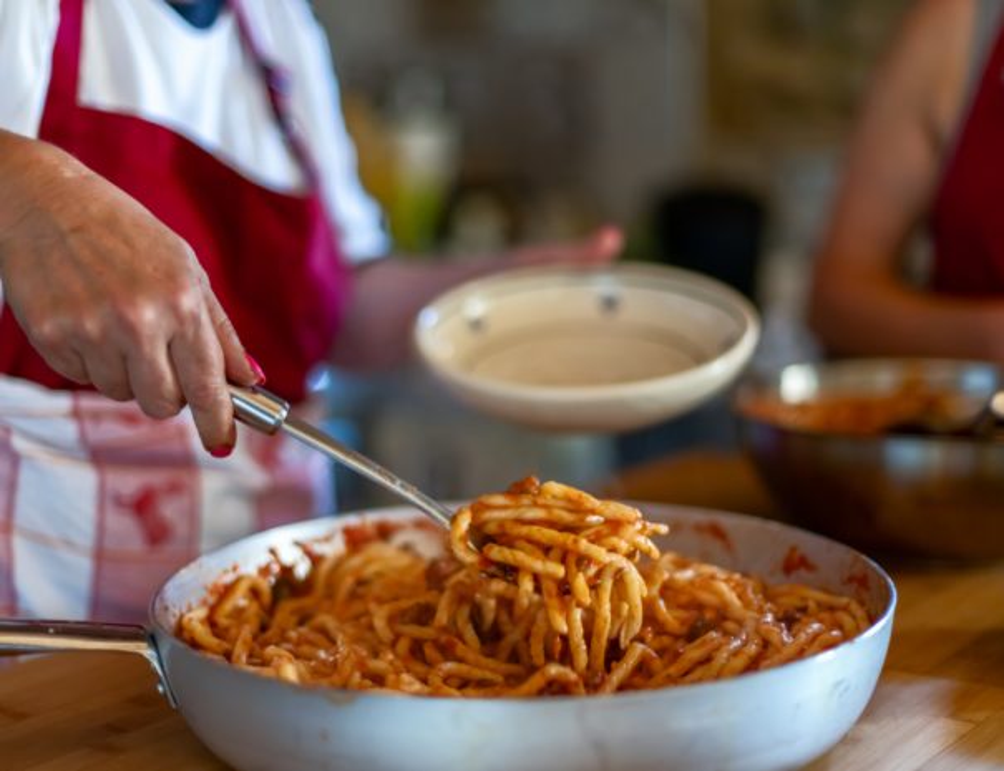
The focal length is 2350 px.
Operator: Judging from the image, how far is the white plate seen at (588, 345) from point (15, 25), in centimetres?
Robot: 43.3 cm
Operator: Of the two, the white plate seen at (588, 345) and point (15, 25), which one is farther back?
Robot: The white plate seen at (588, 345)
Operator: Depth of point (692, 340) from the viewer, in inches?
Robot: 58.0 in
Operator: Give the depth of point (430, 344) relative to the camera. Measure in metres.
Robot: 1.443 m
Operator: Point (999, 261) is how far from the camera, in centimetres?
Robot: 175.3 cm
